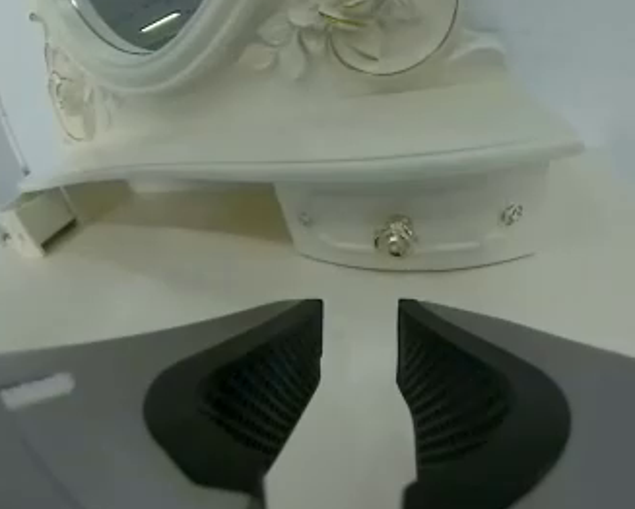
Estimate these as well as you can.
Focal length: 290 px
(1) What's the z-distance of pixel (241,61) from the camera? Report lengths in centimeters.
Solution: 25.1
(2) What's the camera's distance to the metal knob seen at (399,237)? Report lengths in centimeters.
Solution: 17.6
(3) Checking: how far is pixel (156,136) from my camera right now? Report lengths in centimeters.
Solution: 34.9
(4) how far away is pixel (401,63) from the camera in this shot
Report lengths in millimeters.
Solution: 199
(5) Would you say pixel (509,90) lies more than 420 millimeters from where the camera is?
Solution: No
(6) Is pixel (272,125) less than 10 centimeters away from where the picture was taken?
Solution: No
